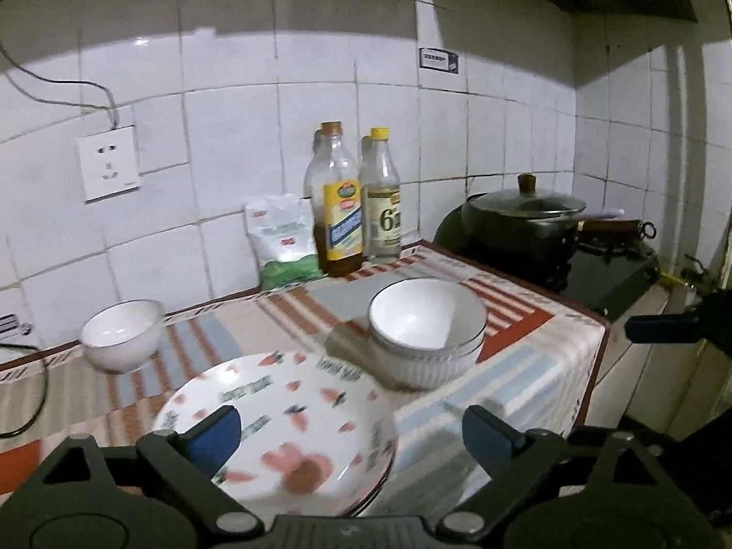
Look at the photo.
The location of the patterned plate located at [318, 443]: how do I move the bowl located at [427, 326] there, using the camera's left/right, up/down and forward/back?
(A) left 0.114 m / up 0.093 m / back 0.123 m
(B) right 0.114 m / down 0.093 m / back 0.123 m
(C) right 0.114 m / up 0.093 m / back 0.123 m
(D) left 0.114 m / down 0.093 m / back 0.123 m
(D) left 0.114 m / down 0.093 m / back 0.123 m
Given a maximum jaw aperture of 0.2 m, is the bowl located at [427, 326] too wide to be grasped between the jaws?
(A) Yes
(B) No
(B) No
